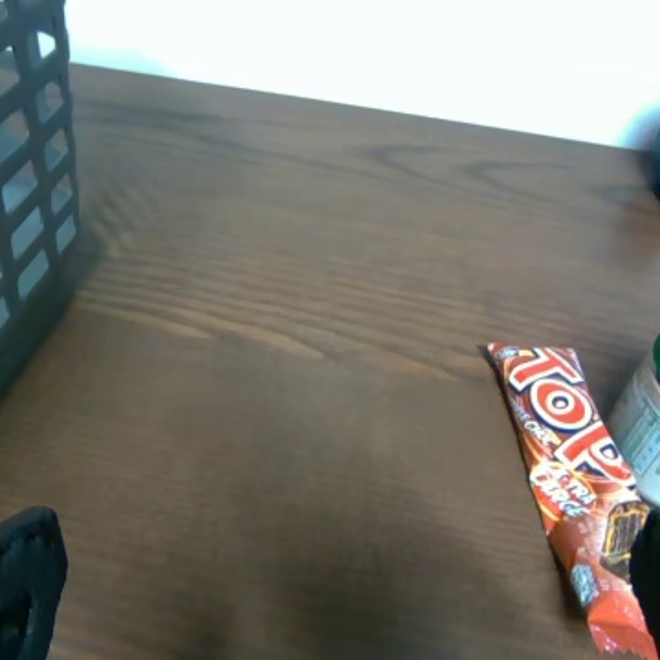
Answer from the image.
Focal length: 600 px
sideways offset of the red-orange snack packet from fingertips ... Right: 11 cm
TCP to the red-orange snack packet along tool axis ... 13 cm
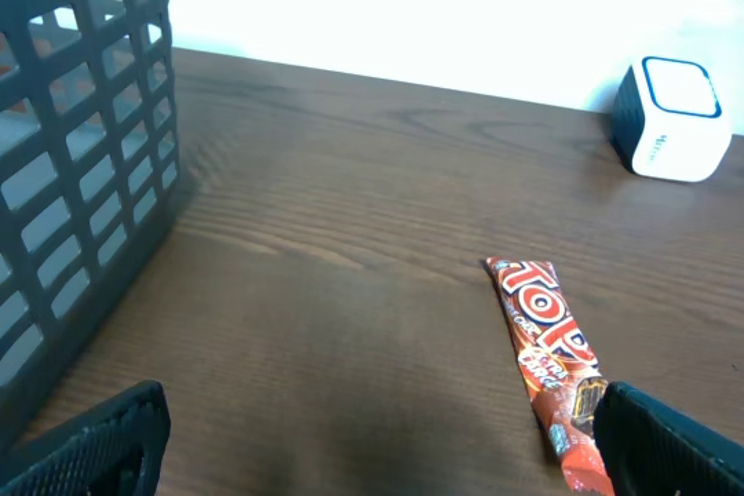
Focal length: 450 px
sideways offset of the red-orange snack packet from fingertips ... Right: 10 cm
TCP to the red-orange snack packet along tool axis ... 12 cm
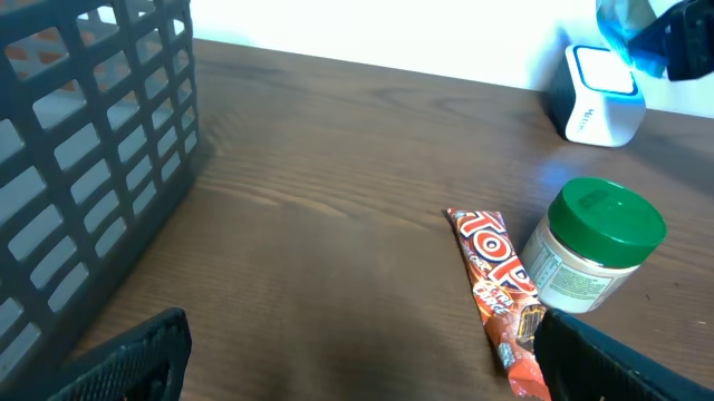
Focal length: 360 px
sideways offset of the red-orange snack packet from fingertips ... Right: 10 cm
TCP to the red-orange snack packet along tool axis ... 12 cm
